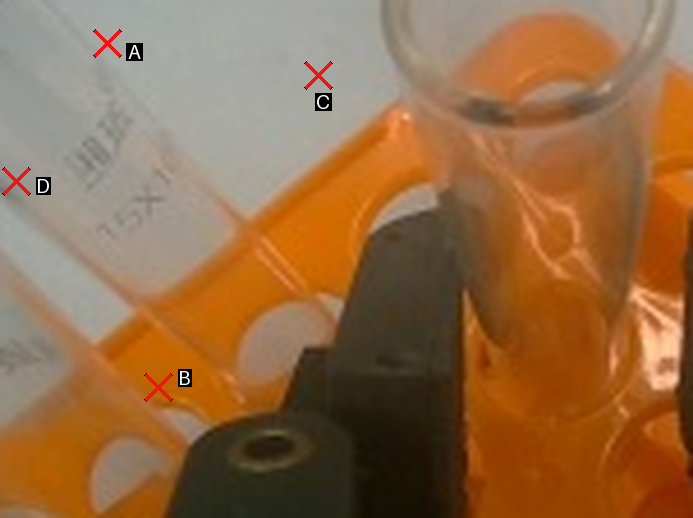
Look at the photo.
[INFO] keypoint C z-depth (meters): 0.210
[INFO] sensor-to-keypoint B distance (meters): 0.127
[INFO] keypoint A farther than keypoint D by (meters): 0.146
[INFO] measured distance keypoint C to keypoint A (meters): 0.052
